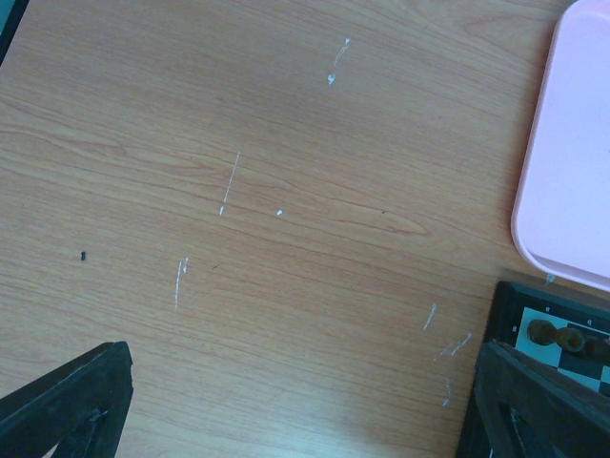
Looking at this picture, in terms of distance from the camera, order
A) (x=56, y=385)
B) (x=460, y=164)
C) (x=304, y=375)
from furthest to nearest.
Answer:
1. (x=460, y=164)
2. (x=304, y=375)
3. (x=56, y=385)

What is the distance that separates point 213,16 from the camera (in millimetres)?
271

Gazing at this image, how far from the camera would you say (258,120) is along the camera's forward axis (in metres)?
0.266

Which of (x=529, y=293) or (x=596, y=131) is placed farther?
(x=596, y=131)

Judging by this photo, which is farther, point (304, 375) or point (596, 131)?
point (596, 131)

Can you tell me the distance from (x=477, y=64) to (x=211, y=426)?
0.324 metres

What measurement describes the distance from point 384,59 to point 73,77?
0.734ft

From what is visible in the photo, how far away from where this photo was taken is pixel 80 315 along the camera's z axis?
0.794ft

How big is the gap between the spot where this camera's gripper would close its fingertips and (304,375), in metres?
0.167

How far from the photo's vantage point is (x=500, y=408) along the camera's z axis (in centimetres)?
8.3

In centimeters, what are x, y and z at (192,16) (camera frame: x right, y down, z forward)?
(-8.0, -15.6, 27.0)

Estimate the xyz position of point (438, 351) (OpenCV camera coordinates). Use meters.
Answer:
(0.096, 0.084, 0.259)

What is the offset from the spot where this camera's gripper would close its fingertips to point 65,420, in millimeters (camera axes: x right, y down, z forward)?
(-45, 1, -26)

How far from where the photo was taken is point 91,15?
0.865ft

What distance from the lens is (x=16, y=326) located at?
0.238 m

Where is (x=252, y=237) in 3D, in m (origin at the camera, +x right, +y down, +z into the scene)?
(-0.034, 0.004, 0.257)

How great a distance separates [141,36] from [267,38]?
90 mm

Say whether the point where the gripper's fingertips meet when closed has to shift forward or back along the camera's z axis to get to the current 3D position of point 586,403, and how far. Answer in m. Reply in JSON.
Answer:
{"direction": "back", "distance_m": 0.034}

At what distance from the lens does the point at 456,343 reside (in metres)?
0.261

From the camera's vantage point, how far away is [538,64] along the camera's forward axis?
0.949ft

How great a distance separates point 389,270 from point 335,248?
0.134 feet

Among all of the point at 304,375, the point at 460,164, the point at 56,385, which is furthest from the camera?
the point at 460,164

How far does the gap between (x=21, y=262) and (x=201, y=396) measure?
0.483 ft

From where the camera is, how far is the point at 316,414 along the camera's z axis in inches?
9.76

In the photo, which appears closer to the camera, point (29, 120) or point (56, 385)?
point (56, 385)

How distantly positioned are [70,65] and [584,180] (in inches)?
15.20

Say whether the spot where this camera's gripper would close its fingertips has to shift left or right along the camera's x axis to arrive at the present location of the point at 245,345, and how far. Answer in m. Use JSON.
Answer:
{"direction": "left", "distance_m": 0.038}
